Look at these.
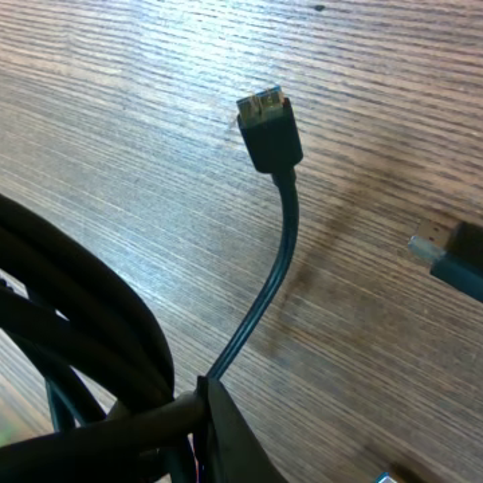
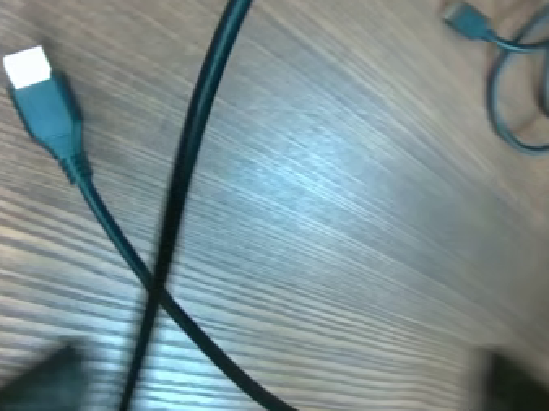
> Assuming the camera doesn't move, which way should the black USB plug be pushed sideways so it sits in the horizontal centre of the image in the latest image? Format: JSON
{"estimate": "right"}
